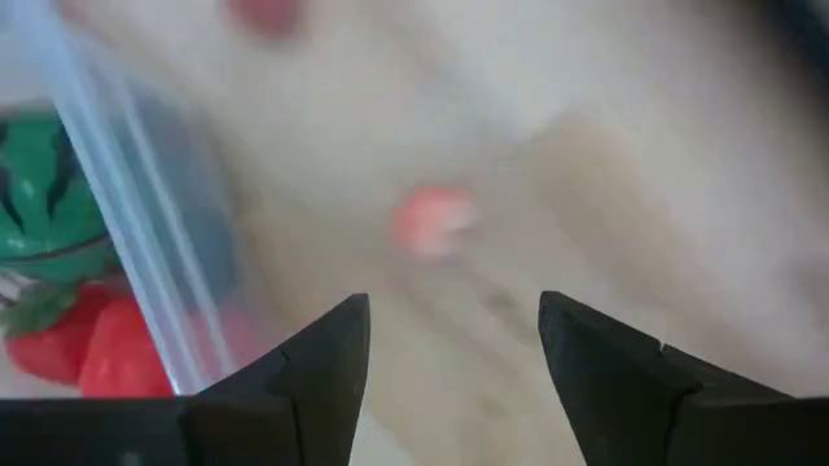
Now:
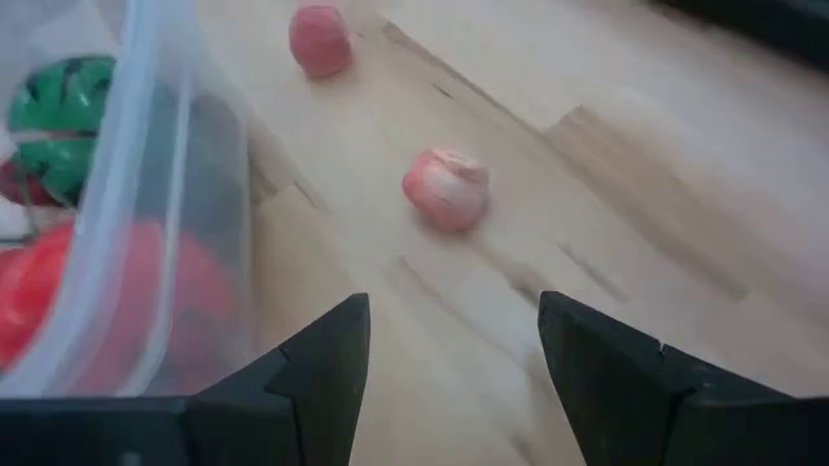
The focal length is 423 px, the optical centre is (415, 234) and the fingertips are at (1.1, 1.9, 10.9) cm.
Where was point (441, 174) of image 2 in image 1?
[433, 221]
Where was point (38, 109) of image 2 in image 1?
[20, 230]
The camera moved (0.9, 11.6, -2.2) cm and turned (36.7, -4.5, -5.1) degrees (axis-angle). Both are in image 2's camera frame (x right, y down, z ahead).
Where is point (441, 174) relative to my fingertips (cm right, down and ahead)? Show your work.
Match in image 1: (433, 221)
Lens distortion: small
Without the rotation = (433, 221) rotated by (-36.7, 4.5, 5.1) degrees = (462, 534)
Parallax in y = 534 - 174 = 360 px
Pixels from centre = 534 - 234 = 300 px
Depth = (focal length * move down - pixels from centre * move ahead) / parallax = (423 * 11.6 - 300 * (-2.2)) / 360 = (4906.8 - (-660)) / 360 = 5566.8 / 360 = 15.5 cm
Right of the camera = (x - centre x) * depth / focal length = (441 - 415) * 15.5 / 423 = 1.0 cm
Down from the camera = (y - centre y) * depth / focal length = (174 - 234) * 15.5 / 423 = -2.2 cm
From the fingertips = (right, down, depth) - fingertips = (1.0, -2.2, 15.5) - (1.1, 1.9, 10.9) = (-0.1, -4.1, 4.6) cm
Between the fingers? no
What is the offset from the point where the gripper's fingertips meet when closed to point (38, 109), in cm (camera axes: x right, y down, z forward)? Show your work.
Match in image 1: (20, 230)
Lens distortion: small
Without the rotation = (20, 230) rotated by (-36.7, 4.5, 5.1) degrees = (0, 487)
Parallax in y = 487 - 109 = 378 px
Pixels from centre = 487 - 234 = 253 px
Depth = (focal length * move down - pixels from centre * move ahead) / parallax = (423 * 11.6 - 253 * (-2.2)) / 378 = (4906.8 - (-556.6)) / 378 = 5463.4 / 378 = 14.5 cm
Right of the camera ~ -13.1 cm
Down from the camera ~ -4.4 cm
From the fingertips = (right, down, depth) - fingertips = (-13.1, -4.4, 14.5) - (1.1, 1.9, 10.9) = (-14.2, -6.3, 3.6) cm
Between the fingers? no
